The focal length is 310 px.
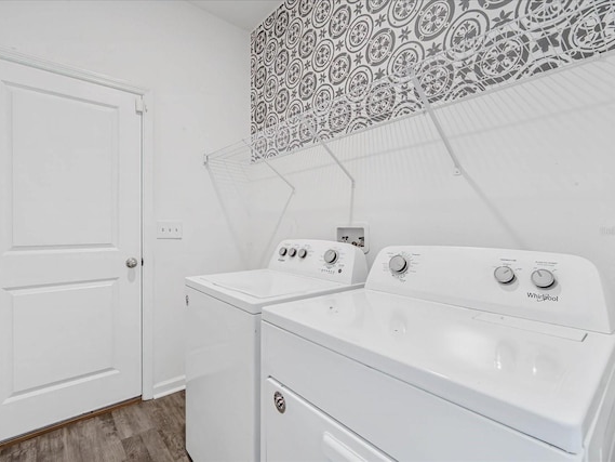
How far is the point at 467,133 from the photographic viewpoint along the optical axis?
47.4 inches

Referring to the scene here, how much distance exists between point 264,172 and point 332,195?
2.51ft

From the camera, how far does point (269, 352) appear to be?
901 mm

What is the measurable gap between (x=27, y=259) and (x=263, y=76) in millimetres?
1902

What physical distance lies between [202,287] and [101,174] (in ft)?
3.67

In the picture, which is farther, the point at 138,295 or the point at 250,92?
the point at 250,92

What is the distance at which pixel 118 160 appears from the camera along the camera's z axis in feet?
6.08

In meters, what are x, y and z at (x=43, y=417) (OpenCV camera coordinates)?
(-1.44, 1.02, 1.62)

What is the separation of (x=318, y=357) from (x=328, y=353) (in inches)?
1.5

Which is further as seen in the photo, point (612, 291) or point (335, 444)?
point (612, 291)

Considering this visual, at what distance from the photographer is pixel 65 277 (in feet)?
5.55

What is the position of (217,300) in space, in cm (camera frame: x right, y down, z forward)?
(-34, 26, 116)

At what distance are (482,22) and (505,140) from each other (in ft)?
1.48

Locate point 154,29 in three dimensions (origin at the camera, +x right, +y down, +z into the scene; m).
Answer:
(-1.01, -1.31, 1.97)

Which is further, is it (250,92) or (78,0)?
(250,92)

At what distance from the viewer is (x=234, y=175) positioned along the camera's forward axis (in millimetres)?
2372

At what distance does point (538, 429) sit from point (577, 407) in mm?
61

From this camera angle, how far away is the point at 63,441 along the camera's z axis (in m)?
1.54

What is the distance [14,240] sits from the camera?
155 centimetres

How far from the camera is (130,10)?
6.17 feet

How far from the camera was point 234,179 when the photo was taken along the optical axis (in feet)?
7.78

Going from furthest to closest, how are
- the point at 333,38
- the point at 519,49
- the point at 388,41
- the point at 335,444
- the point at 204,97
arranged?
the point at 204,97 > the point at 333,38 > the point at 388,41 > the point at 519,49 > the point at 335,444

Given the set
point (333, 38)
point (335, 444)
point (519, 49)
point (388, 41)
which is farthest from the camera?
point (333, 38)
